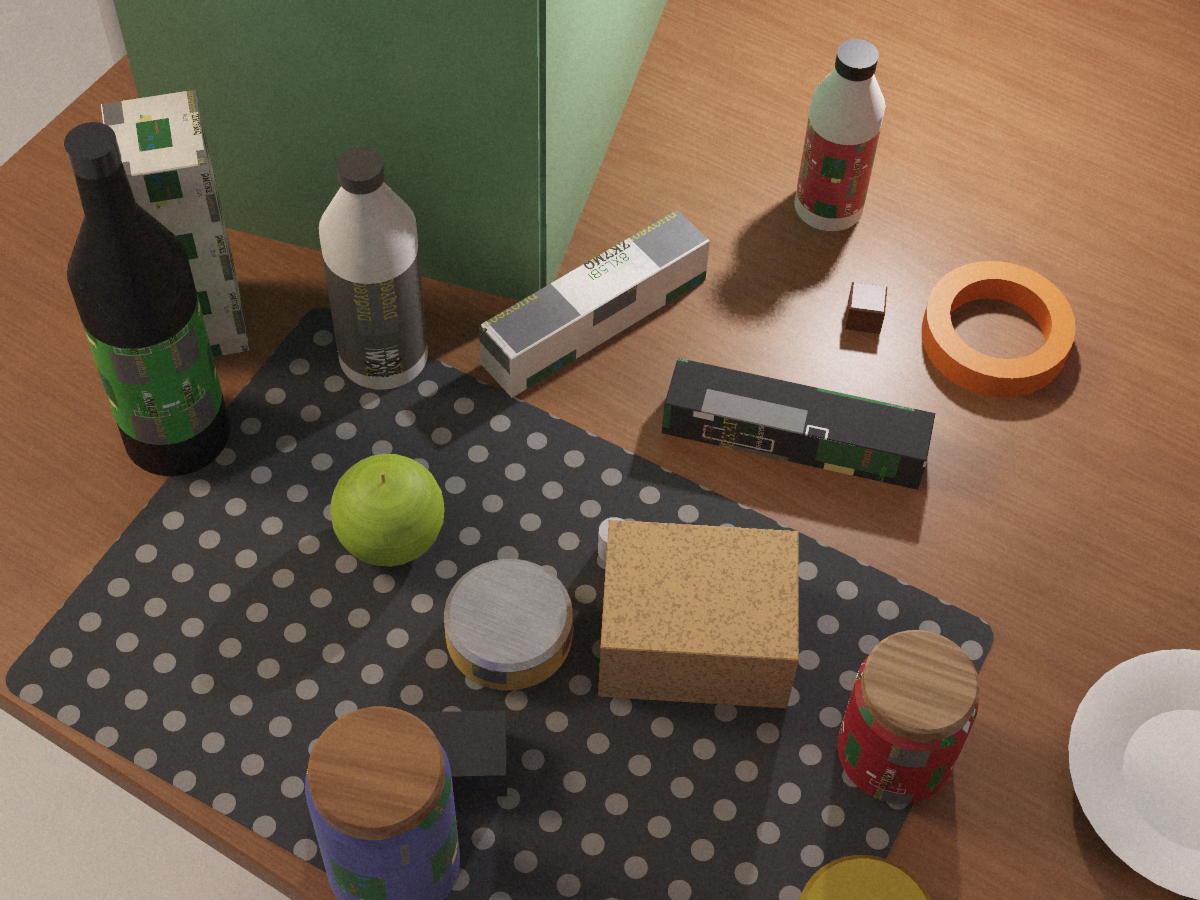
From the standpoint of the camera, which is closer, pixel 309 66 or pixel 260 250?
pixel 309 66

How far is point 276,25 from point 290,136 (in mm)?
107

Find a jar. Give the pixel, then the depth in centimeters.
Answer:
(383, 807), 100.5 centimeters

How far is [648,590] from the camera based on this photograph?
1174 mm

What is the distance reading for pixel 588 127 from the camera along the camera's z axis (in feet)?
4.54

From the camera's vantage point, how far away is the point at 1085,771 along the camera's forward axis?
3.842 ft

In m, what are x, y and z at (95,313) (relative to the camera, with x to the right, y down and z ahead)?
(-0.317, -0.086, 1.147)

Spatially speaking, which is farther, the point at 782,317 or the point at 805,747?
the point at 782,317

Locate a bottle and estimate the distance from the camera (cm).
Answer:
(142,317), 114.9 cm

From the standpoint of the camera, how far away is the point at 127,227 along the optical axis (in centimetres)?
111.4

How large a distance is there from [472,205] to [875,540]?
374mm

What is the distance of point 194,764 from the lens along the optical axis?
117.4cm

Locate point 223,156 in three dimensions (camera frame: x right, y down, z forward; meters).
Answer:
(-0.279, -0.218, 1.355)

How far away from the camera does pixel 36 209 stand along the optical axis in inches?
56.40

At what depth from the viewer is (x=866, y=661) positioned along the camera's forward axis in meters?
1.11

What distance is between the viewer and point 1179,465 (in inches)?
52.08

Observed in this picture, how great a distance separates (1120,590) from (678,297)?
392mm

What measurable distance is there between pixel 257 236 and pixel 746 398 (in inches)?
16.20

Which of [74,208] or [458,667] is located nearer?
[458,667]
